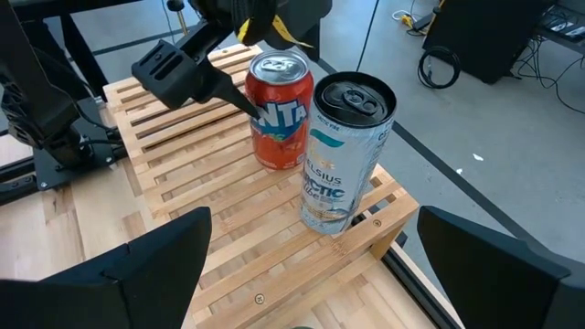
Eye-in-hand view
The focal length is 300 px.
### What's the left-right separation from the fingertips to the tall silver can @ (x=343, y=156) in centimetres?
Right by 2.6 cm

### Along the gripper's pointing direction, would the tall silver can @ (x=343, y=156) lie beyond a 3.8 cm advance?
Yes

